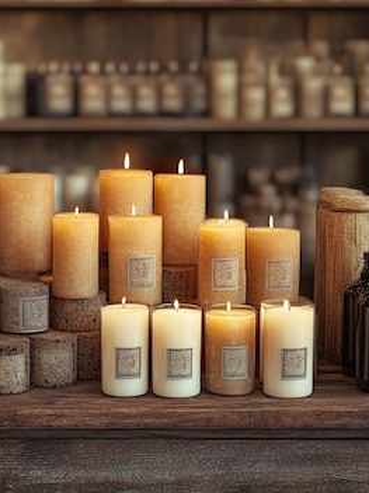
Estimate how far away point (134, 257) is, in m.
1.570
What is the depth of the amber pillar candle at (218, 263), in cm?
155.4
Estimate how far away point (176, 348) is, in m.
1.464
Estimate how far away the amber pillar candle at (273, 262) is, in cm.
156.2
